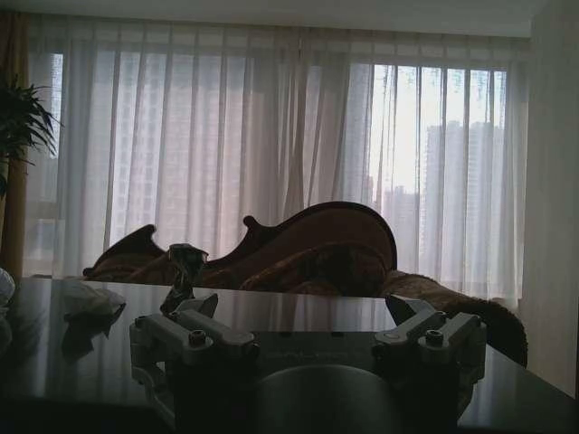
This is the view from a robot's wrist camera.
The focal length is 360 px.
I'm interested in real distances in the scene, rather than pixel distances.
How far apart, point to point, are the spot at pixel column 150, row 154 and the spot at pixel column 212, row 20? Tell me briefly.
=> They're about 1.01 meters apart.
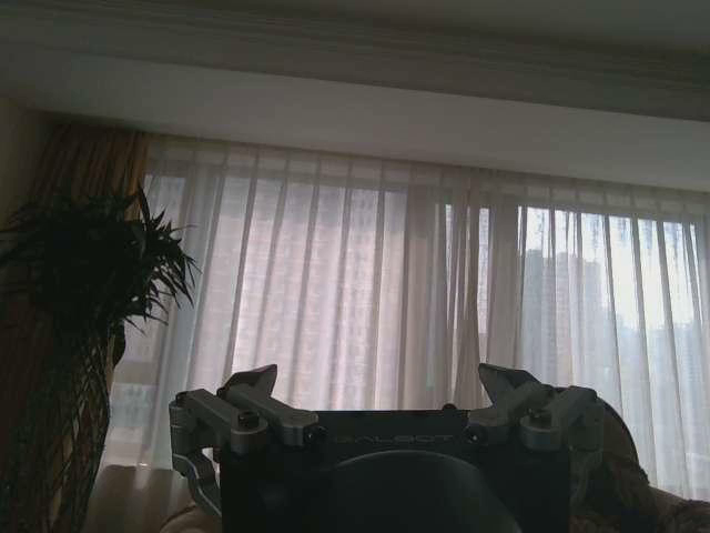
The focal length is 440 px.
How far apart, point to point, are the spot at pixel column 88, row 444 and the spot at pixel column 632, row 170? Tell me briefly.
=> They're about 2.95 meters apart.
